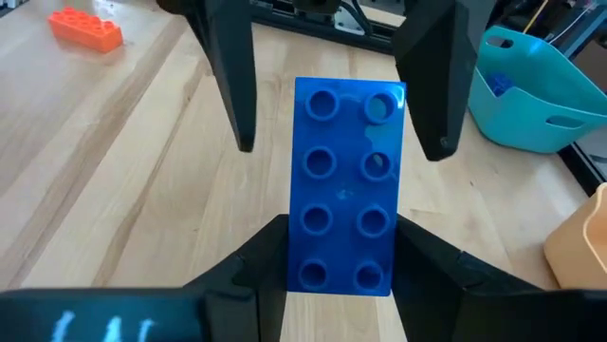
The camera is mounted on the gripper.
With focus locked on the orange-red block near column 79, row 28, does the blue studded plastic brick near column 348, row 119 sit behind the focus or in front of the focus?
in front of the focus
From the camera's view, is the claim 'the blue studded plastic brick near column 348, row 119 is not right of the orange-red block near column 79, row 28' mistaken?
yes
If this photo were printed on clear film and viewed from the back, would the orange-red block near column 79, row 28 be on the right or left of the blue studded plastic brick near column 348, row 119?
right
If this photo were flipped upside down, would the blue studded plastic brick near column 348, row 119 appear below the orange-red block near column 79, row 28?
no
